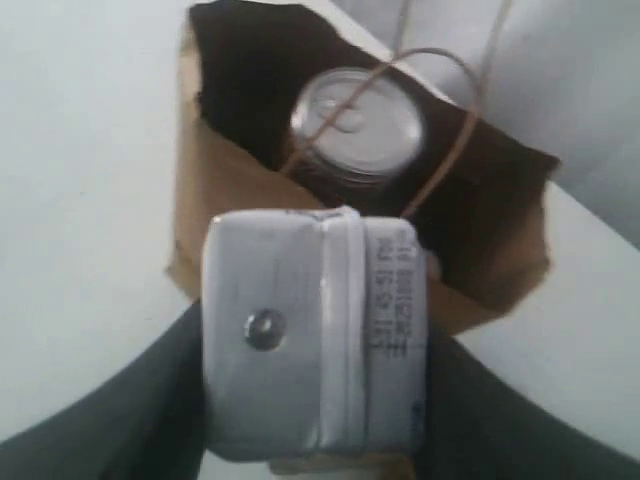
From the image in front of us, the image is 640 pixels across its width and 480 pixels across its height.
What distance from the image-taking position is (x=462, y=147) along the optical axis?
34.3 centimetres

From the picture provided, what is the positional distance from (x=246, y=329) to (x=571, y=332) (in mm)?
583

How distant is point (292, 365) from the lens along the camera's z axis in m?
0.092

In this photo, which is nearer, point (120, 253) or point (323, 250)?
point (323, 250)

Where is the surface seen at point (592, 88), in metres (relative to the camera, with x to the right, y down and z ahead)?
(0.374, -0.177, 0.679)

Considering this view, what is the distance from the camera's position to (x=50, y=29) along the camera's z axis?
0.650 metres

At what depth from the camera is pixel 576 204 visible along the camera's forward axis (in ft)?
2.251

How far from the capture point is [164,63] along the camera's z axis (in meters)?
0.659

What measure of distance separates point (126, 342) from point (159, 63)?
0.376 metres

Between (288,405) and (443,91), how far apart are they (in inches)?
31.70

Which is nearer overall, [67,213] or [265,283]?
[265,283]

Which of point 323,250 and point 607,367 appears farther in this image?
point 607,367

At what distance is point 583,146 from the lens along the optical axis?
0.736 meters

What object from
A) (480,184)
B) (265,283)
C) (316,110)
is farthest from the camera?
(480,184)

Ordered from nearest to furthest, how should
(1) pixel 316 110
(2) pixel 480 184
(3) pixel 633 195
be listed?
1. (1) pixel 316 110
2. (2) pixel 480 184
3. (3) pixel 633 195

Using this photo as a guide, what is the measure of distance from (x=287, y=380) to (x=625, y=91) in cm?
72.3

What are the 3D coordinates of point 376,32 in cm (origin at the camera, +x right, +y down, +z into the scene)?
(10.0, -32.4, 86.3)

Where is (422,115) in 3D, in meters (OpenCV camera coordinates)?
(0.072, -0.072, 0.344)

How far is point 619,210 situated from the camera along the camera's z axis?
0.754m

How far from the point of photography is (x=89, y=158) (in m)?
0.561

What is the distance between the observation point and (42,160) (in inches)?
21.55

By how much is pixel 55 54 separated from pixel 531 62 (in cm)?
64.4

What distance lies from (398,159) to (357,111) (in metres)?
0.039
